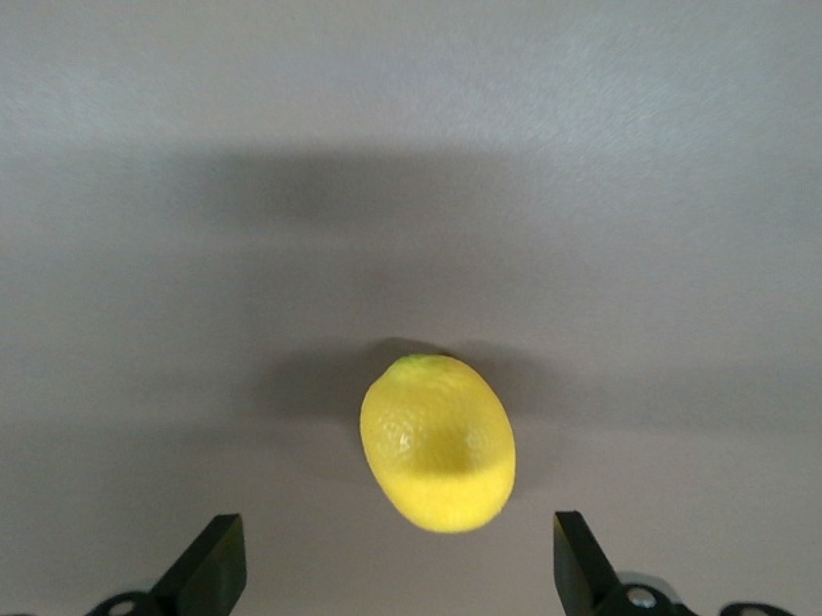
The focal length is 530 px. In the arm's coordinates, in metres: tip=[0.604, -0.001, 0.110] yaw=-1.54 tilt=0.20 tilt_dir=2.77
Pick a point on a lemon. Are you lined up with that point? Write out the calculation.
Lemon: pixel (438, 461)
Going straight down, the gripper lands at: (418, 428)
Gap right in the picture ≈ 0.010 m
Gap up in the picture ≈ -0.013 m
Picture right, in the arm's axes = (cos(yaw), sin(yaw)) = (cos(-1.54), sin(-1.54)) = (0.031, -1.000)
Picture up, in the arm's axes = (-sin(yaw), cos(yaw)) = (1.000, 0.031)
Move = gap right × picture right + gap up × picture up = 0.010 × (0.031, -1.000) + (-0.013) × (1.000, 0.031) = (-0.013, -0.010) m
Target = tip + move = (0.604, -0.001) + (-0.013, -0.010) = (0.591, -0.011) m
Distance to move = √((-0.013)² + (-0.010)²) = 0.016 m
Lined up (within 0.02 m)? 0.016 < 0.02, so yes
